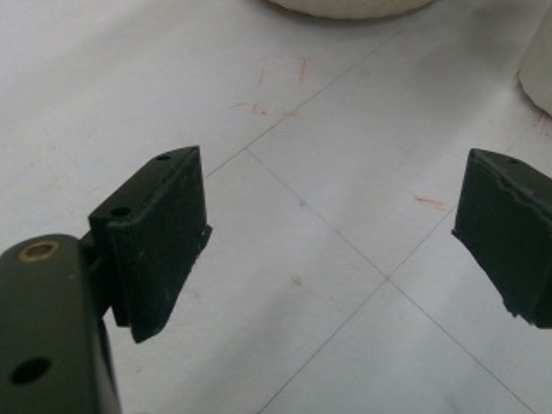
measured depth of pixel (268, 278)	6.1 inches
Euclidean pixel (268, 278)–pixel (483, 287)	3.4 inches
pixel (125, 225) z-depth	2.9 inches
